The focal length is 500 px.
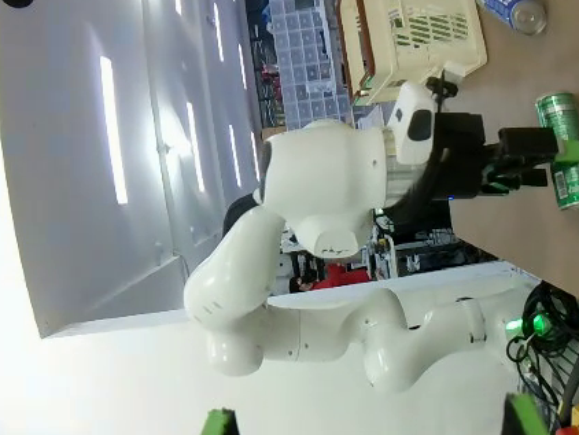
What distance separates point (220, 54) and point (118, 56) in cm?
362.5

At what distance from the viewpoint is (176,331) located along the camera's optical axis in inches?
79.81

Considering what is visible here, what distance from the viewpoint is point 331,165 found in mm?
492

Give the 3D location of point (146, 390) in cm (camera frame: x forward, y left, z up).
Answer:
(206.8, 65.6, -76.2)

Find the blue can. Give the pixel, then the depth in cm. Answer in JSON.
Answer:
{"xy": [508, 2], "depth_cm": 53.9}

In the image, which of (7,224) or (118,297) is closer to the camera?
(7,224)

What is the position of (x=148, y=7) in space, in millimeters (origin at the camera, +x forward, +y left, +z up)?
(4230, 1331, 1962)

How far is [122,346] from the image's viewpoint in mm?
2053

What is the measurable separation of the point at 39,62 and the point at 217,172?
13.397 ft

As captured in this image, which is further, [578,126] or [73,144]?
[73,144]

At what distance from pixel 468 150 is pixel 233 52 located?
7625 mm

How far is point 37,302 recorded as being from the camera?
213.2 cm

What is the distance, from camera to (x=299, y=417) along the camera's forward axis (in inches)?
79.87

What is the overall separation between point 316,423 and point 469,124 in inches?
71.96

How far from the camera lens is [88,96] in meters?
2.969

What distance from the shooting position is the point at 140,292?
3.463m

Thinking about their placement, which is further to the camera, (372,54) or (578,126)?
(372,54)

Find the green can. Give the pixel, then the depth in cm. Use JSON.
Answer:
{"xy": [561, 115], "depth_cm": 49.3}

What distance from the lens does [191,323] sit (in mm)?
2011
